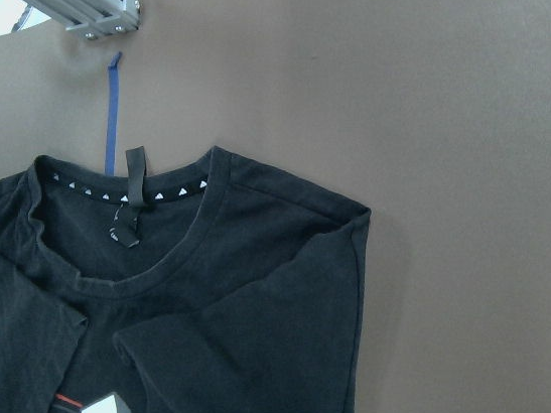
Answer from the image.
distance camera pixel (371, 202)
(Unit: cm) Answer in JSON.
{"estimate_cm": 31.7}
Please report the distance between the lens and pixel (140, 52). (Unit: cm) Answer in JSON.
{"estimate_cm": 41.2}
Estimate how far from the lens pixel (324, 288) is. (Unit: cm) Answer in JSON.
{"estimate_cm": 29.8}
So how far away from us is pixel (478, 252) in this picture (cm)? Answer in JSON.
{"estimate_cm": 28.7}
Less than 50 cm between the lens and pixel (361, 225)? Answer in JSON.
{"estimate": true}
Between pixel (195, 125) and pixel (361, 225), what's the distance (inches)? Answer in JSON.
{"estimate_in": 6.4}
